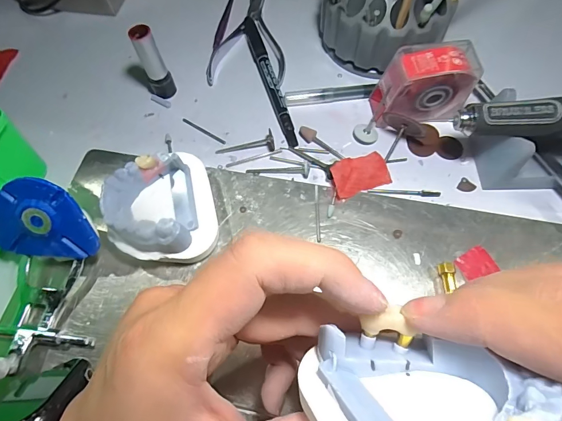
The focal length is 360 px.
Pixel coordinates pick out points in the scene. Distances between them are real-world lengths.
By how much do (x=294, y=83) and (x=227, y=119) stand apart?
6.2 cm

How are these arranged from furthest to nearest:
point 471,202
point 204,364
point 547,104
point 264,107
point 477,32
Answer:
point 477,32, point 264,107, point 471,202, point 547,104, point 204,364

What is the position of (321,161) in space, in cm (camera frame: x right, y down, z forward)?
(3.0, -3.8, 27.2)

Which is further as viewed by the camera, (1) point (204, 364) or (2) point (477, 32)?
(2) point (477, 32)

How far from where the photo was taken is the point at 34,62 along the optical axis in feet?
1.081

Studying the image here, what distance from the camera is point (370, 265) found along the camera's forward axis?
0.235m

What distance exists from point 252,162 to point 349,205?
0.262ft

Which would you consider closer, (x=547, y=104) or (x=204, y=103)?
(x=547, y=104)

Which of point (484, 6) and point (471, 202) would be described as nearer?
point (471, 202)

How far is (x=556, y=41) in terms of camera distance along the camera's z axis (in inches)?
12.94

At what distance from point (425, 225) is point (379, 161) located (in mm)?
55

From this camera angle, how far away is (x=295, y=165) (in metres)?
0.273

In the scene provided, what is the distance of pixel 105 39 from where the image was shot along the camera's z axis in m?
0.336

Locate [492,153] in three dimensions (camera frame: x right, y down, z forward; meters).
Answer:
(0.146, -0.039, 0.248)

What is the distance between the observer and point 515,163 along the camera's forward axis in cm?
23.1

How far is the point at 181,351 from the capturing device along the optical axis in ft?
0.352

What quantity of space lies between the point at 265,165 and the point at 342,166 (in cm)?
5.9

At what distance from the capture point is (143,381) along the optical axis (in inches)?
4.18

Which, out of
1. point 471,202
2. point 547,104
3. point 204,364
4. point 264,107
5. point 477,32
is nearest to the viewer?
point 204,364

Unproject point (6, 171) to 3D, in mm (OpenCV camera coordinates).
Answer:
(-181, -26, 237)

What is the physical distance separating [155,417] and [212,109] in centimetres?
23.9

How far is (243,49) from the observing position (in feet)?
1.059

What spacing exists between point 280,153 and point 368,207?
3.10 inches
